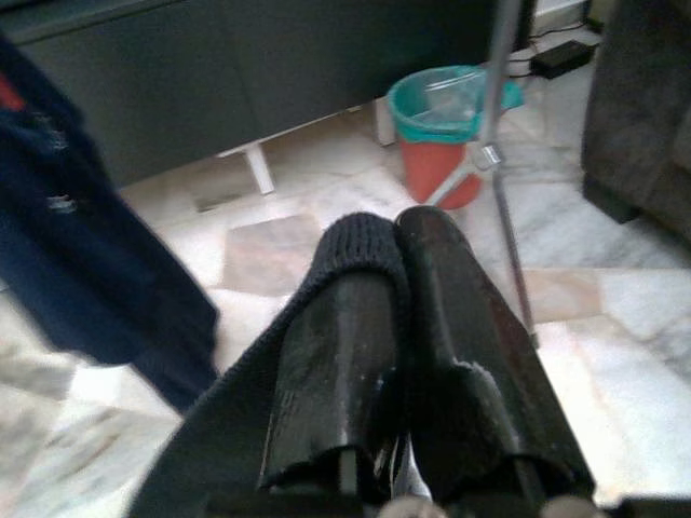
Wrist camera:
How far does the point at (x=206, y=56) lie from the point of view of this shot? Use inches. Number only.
33.8

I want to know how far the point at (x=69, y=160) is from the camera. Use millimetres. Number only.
432

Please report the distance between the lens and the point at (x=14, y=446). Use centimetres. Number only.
81.7

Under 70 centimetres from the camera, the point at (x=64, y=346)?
yes

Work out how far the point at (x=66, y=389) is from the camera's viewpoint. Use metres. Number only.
0.881

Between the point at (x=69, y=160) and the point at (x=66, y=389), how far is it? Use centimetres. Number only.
65.1

